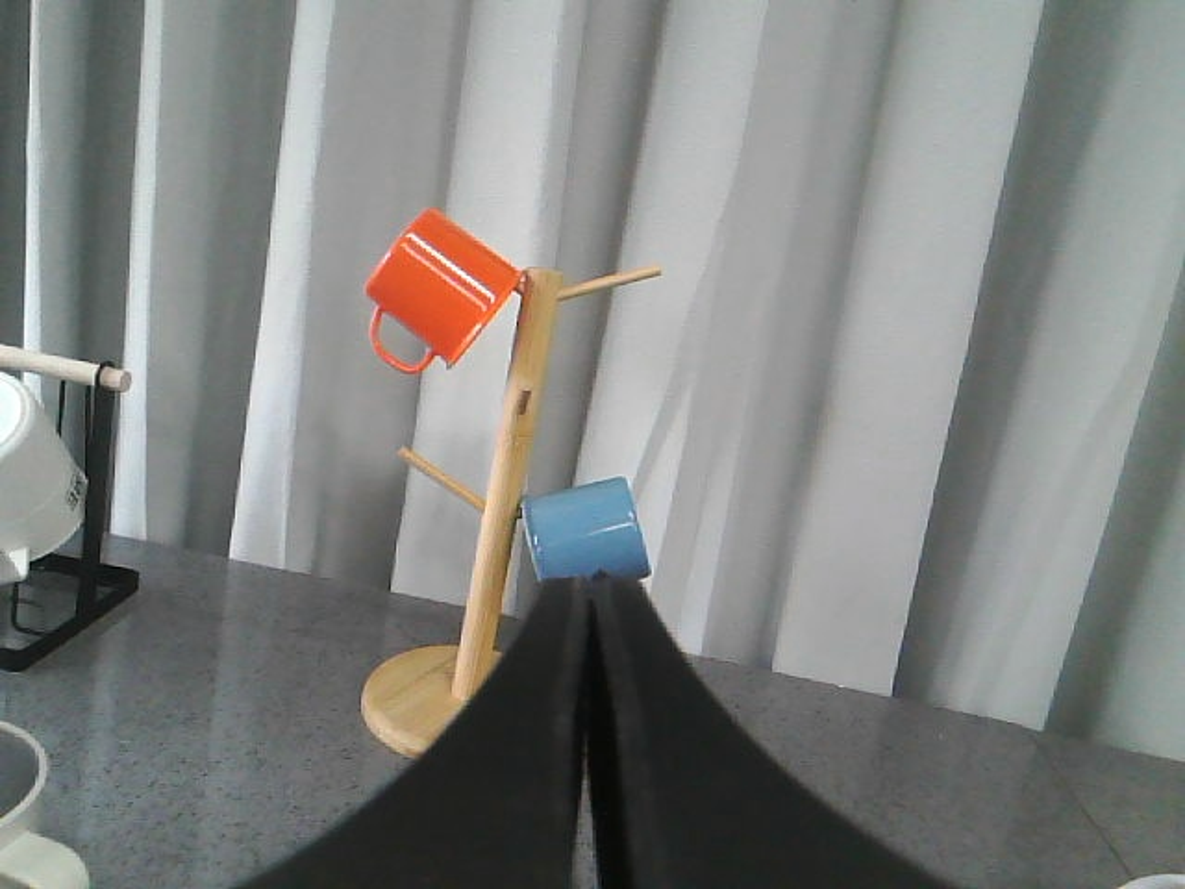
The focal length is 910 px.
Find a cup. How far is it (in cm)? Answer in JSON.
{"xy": [437, 282], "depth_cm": 51.8}
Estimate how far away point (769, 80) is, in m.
0.630
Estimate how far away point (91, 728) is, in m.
0.514
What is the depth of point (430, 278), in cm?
51.8
